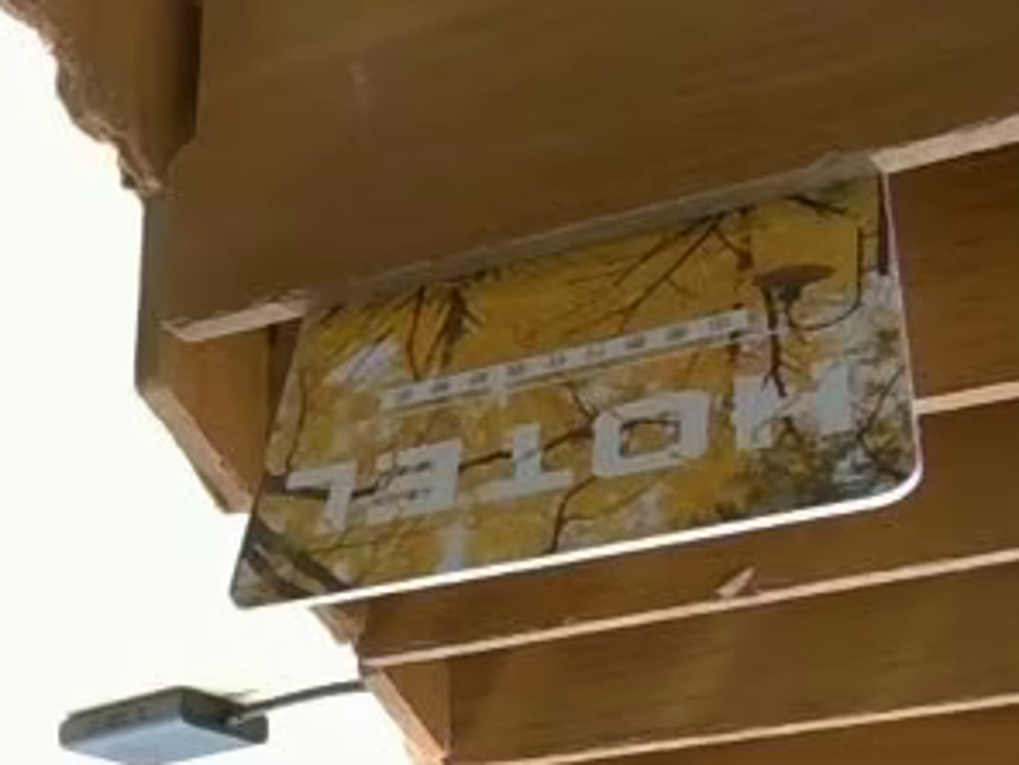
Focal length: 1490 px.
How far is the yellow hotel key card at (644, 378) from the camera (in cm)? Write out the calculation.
Actual span ≈ 5.6 cm
Edge pixels: (269, 444), (903, 333)
Span in pixels = √((903 - 269)² + (444 - 333)²) = 644 px
Distance = focal length × actual span / span in pixels = 1490 × 5.6 / 644 = 13.0 cm
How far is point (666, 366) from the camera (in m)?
0.123
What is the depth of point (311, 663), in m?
0.555
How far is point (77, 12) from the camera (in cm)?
15.9
